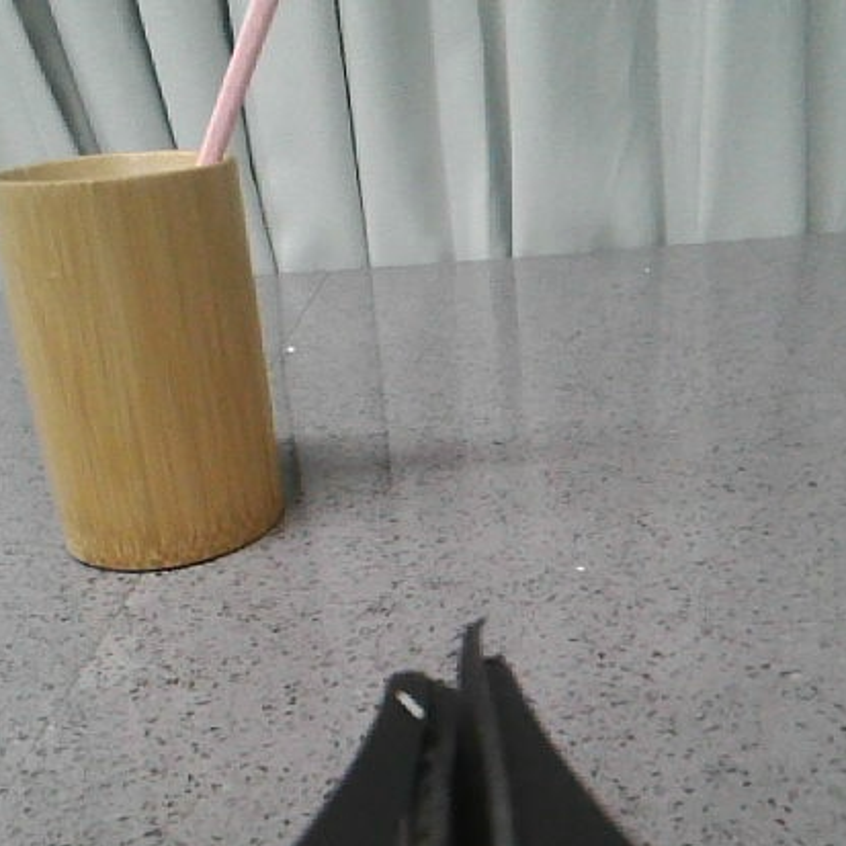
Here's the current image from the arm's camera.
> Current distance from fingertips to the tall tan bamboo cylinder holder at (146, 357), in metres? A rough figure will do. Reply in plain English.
Distance from the fingertips to the tall tan bamboo cylinder holder: 0.23 metres.
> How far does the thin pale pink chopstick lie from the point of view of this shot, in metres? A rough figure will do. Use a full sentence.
In this image, the depth of the thin pale pink chopstick is roughly 0.32 metres.
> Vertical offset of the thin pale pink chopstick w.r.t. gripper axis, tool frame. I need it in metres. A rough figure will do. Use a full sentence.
The up/down offset of the thin pale pink chopstick from the tool axis, in the tool frame, is 0.07 metres up.
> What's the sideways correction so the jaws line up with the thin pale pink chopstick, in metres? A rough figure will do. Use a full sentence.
The arm's lateral step to align the jaws with the thin pale pink chopstick is 0.07 metres left.
